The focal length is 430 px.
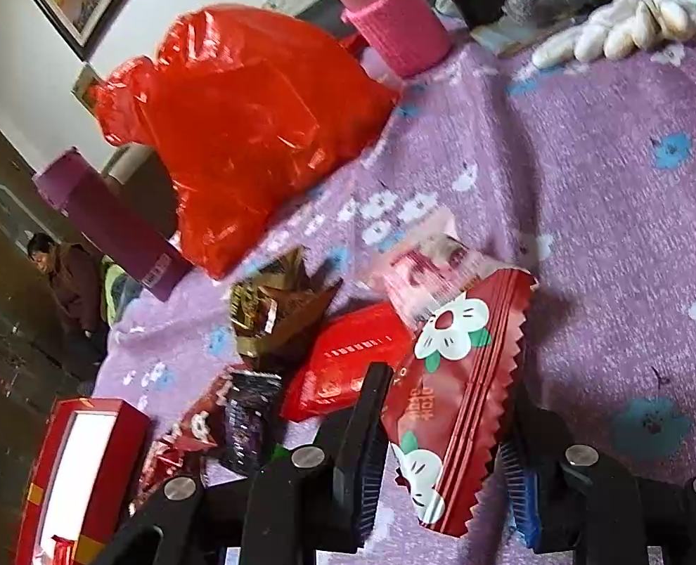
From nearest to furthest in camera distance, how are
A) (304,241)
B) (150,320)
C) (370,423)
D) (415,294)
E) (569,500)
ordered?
1. (569,500)
2. (370,423)
3. (415,294)
4. (304,241)
5. (150,320)

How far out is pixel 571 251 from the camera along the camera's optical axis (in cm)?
17.0

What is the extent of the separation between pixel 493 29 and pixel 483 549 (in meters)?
0.43

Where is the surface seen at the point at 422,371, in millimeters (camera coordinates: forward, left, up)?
(96, -17, -20)

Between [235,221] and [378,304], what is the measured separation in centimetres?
22.4

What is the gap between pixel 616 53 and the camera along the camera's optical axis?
21.6 centimetres

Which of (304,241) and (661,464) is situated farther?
(304,241)

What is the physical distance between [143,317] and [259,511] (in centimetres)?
49.7

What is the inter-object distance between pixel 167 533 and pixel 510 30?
434 millimetres

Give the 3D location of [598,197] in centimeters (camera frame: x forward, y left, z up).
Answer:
(17.5, -11.6, 4.0)

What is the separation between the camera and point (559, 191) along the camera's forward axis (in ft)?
0.64

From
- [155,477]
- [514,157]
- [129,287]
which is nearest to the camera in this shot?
[514,157]

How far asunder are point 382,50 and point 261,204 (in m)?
0.20

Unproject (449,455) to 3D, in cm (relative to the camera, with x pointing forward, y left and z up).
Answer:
(8.2, -1.9, -3.6)

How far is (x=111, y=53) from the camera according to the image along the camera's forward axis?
191.2 cm

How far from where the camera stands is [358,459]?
0.278 ft

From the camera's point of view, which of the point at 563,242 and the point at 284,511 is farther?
the point at 563,242

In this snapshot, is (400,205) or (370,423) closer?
(370,423)

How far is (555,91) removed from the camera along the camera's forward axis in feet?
0.79

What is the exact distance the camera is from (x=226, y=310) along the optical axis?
0.35m

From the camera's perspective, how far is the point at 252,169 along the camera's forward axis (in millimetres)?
377

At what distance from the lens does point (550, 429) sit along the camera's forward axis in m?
0.08

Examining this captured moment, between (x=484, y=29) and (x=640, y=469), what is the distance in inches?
16.84
